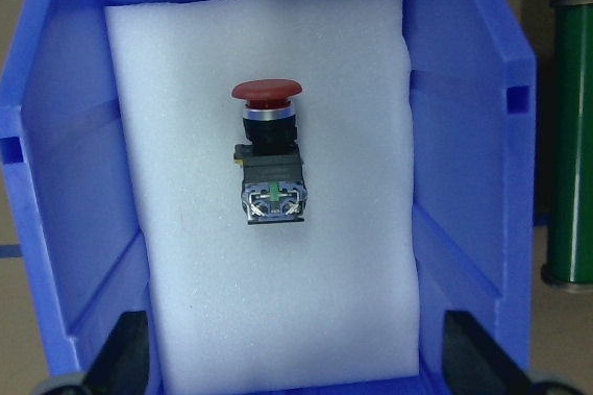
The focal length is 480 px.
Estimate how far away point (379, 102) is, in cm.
28.4
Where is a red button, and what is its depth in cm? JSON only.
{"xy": [267, 93], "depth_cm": 25.0}
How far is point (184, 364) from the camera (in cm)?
31.9
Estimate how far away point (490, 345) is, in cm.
12.2
